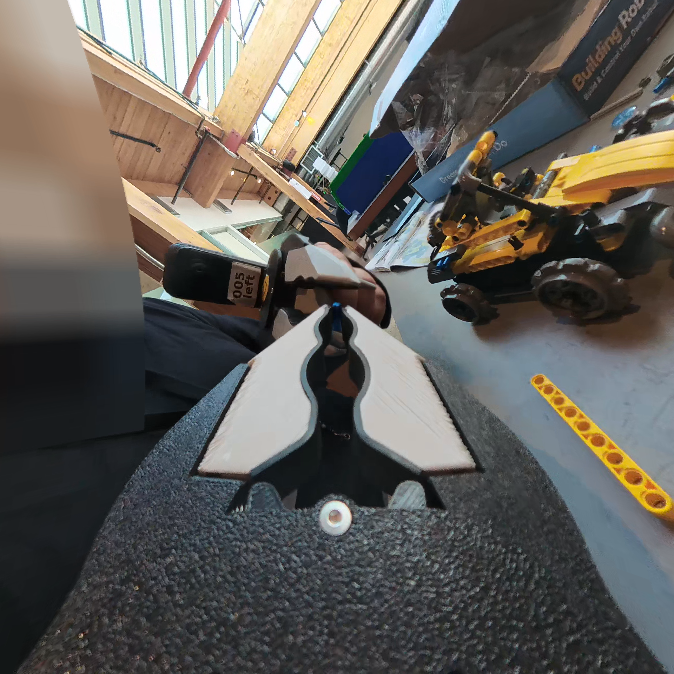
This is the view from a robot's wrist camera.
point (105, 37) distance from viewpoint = 343.4 centimetres
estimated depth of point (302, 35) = 418.1 centimetres
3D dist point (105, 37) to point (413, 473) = 573.3 centimetres
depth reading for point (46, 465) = 20.6 centimetres
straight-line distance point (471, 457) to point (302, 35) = 611.0 centimetres
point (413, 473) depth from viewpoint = 6.4 centimetres
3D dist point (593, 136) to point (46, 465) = 52.5 centimetres
